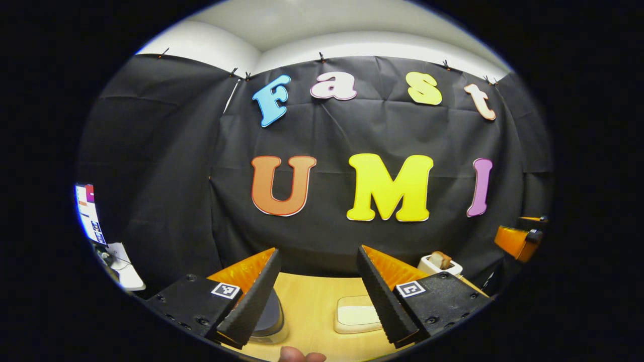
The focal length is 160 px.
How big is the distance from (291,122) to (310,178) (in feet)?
1.052

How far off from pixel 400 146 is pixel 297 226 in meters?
0.541

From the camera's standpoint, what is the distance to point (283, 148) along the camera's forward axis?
697mm

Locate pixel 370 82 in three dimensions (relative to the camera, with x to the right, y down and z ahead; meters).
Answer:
(0.230, -0.531, 0.579)

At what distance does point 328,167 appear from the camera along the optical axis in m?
0.629

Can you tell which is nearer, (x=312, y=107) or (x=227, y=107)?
(x=312, y=107)

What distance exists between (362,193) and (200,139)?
0.859 m

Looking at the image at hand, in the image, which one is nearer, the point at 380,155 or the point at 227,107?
the point at 380,155

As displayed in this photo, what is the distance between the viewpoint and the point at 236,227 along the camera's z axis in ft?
2.255

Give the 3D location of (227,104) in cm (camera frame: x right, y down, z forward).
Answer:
(-58.7, -56.2, 75.9)

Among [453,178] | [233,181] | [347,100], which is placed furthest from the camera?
[233,181]

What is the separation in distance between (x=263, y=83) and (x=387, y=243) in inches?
45.22

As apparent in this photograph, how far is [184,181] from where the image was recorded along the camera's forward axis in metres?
0.580

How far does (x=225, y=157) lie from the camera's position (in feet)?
2.367

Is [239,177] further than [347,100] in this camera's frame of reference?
Yes

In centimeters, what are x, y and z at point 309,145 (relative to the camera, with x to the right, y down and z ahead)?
(-5.1, -18.5, 66.6)

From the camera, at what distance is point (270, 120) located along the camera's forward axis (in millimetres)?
722

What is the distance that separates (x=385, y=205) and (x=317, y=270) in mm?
438

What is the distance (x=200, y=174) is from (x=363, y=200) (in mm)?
802

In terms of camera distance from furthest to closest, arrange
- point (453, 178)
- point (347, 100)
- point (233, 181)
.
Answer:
1. point (233, 181)
2. point (347, 100)
3. point (453, 178)

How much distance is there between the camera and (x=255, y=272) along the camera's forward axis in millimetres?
94

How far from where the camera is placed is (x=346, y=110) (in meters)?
0.603

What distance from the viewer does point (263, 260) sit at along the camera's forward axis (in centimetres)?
11.7
